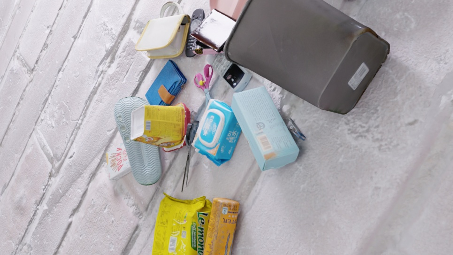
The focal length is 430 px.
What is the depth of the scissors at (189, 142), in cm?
103.3
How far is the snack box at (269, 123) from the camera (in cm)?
88.8
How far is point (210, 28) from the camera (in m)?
1.026
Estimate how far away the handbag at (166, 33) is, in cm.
121.9
